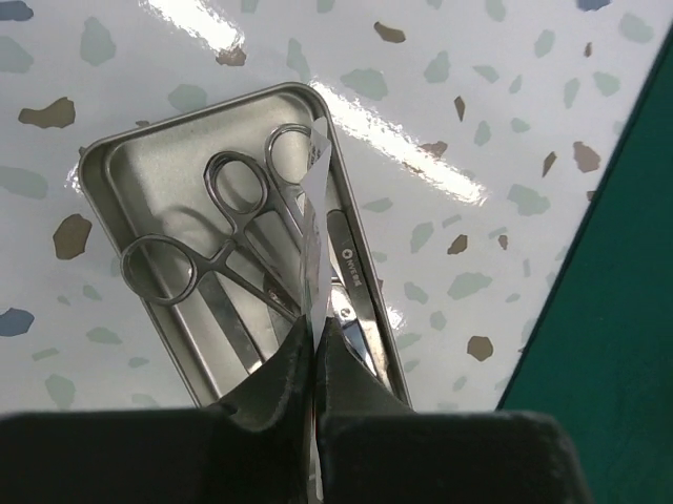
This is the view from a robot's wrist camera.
Need to know how much deeper the surface at (177, 287) is than the surface at (67, 446).
Approx. 0.147 meters.

Estimate depth: the surface at (547, 150).
Approx. 0.200 meters.

what depth is the surface at (534, 188) at
Approx. 0.205 meters.

